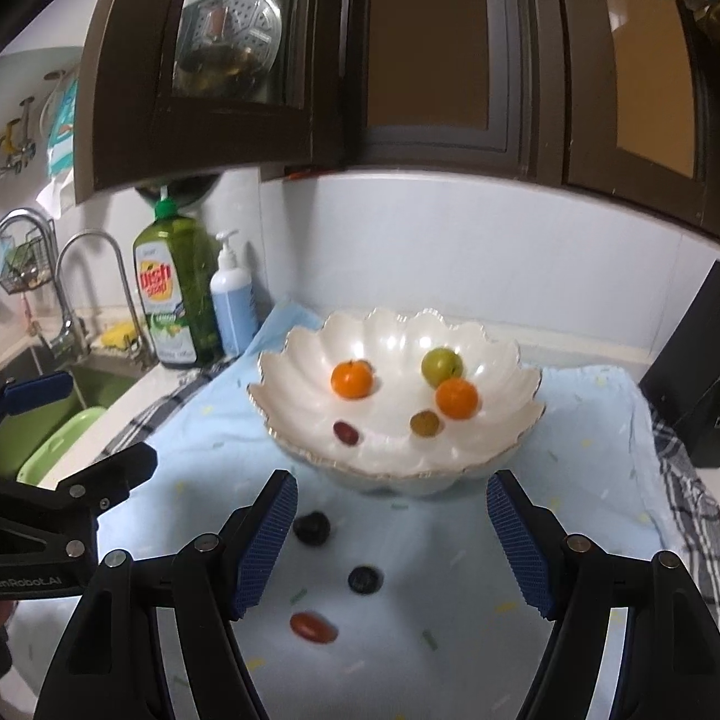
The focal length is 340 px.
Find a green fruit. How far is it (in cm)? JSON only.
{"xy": [441, 363], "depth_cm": 38.4}
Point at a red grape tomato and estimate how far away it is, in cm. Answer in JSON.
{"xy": [314, 627], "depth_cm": 17.3}
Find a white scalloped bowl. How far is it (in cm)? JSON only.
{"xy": [299, 360], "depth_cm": 39.0}
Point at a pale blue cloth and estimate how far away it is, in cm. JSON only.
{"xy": [210, 443], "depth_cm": 31.9}
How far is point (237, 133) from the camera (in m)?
0.239
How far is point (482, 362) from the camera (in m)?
0.395
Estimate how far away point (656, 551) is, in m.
0.202
